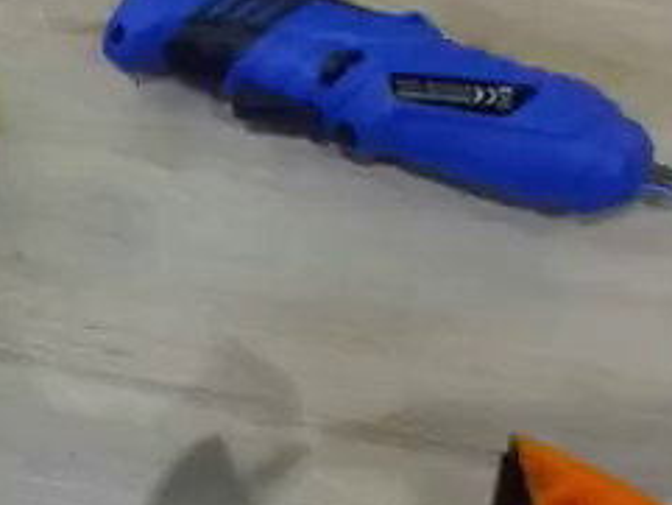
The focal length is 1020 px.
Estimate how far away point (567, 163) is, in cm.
35.6
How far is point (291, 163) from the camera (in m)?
0.404
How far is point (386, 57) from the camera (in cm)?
36.3
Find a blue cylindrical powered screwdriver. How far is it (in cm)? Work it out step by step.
Location: (336, 71)
Edge pixels: (390, 159), (430, 23)
Span in pixels = √((430 − 390)² + (159 − 23)²) = 142 px
Physical span ≈ 5.0 cm
Distance = focal length × physical span ÷ span in pixels = 1020 × 5.0 ÷ 142 = 35.9 cm
